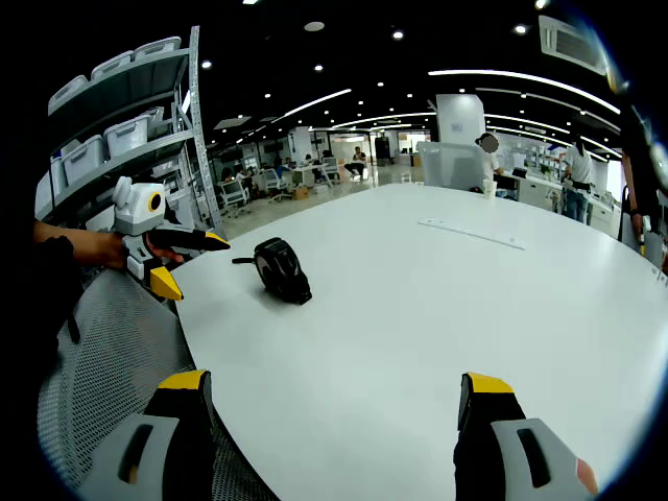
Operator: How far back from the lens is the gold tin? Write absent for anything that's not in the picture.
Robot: absent
